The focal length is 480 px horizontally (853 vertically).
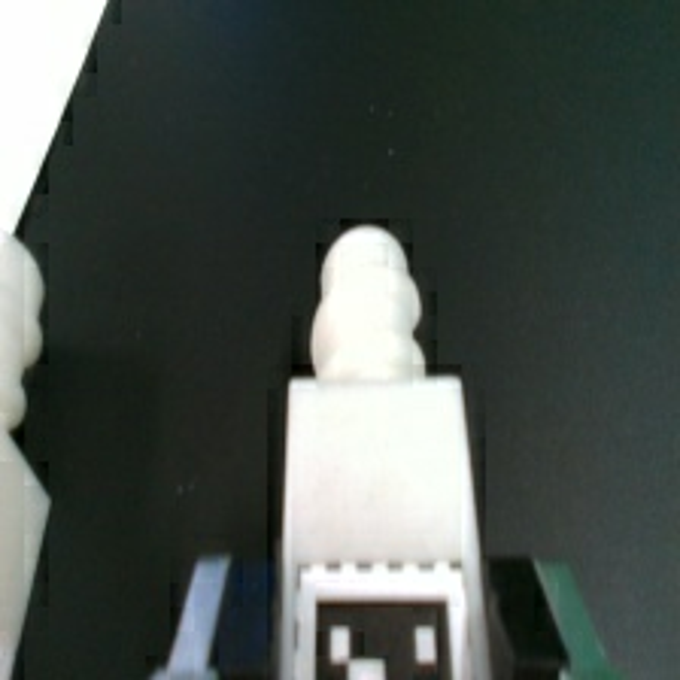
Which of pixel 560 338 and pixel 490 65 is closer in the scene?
pixel 560 338

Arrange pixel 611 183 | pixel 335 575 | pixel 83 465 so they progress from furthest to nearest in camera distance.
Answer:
1. pixel 611 183
2. pixel 83 465
3. pixel 335 575

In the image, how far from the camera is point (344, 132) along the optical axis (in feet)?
0.50

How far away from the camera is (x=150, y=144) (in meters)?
0.15

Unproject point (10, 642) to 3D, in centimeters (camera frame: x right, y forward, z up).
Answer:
(-6.5, 9.3, -3.4)

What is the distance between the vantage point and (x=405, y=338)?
90mm

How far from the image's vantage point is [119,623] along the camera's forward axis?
99 millimetres

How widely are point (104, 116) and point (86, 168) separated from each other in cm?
1.3

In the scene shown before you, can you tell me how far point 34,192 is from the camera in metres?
0.14

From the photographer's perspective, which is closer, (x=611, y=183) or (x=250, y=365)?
(x=250, y=365)

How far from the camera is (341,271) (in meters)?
0.09

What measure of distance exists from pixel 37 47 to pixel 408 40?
0.12 m

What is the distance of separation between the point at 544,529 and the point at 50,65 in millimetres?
167

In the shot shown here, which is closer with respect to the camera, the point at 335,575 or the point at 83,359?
the point at 335,575

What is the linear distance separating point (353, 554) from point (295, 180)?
87 mm

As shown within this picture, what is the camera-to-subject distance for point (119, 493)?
10.9 cm

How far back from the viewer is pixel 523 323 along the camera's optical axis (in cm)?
12.8

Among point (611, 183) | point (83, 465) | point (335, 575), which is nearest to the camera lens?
point (335, 575)

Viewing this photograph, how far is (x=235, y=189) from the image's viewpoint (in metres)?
0.14

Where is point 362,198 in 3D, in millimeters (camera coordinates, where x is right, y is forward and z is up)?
(5, 142, 23)

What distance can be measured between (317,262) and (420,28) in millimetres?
70

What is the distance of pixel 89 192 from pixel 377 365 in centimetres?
10.1

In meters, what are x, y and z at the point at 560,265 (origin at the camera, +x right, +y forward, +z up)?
(0.060, 0.135, 0.011)
